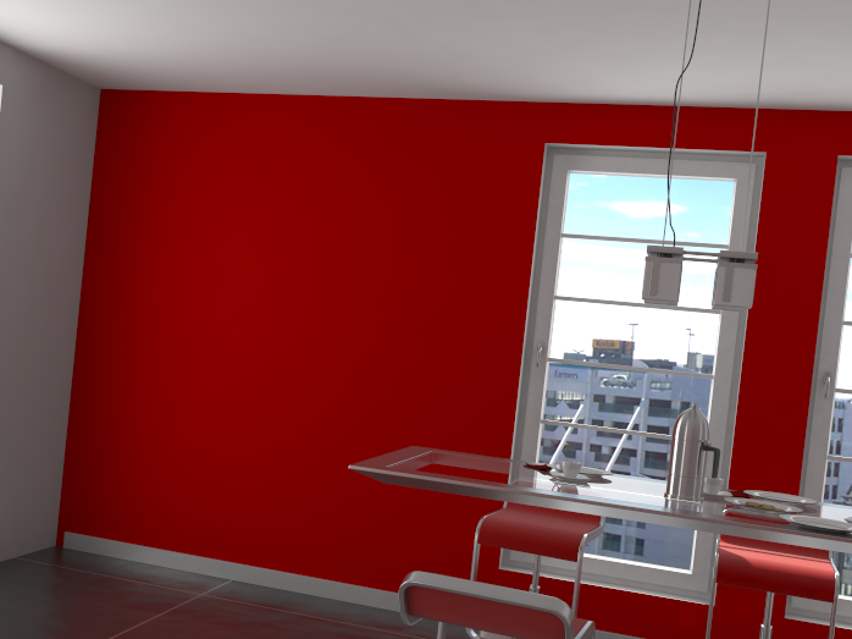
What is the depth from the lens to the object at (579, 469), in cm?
359.2
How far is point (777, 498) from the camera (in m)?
3.389
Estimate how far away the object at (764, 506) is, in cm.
314.4
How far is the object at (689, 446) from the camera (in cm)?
321.8
